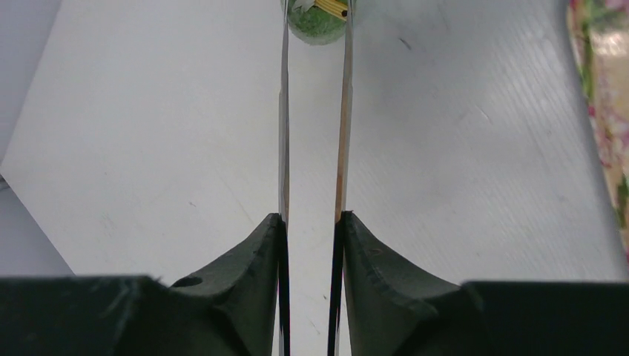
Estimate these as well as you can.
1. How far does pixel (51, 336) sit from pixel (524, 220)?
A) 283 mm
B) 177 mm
A
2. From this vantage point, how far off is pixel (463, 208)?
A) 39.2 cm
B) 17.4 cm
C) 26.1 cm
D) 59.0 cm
C
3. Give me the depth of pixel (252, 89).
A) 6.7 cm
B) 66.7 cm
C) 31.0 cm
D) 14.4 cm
C
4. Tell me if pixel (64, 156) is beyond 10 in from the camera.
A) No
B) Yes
B
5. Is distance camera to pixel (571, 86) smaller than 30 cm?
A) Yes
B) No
A
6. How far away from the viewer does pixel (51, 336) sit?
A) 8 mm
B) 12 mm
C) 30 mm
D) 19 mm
C
